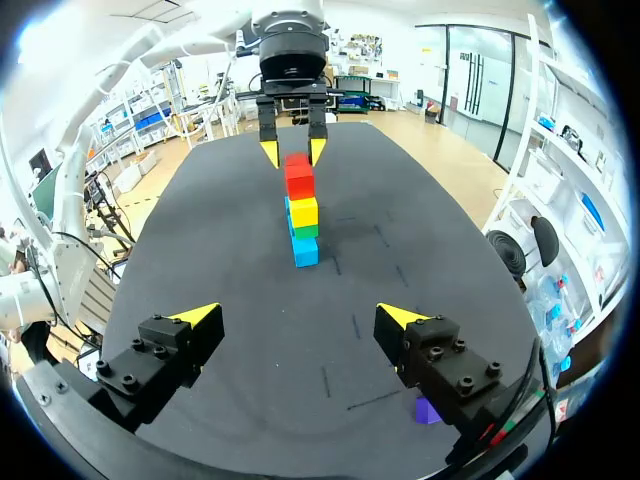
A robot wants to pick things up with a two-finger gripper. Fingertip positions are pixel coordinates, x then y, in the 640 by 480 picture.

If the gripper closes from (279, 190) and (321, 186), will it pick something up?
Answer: Yes

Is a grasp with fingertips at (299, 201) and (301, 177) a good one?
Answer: No

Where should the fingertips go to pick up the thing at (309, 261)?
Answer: [[279, 193], [322, 190]]

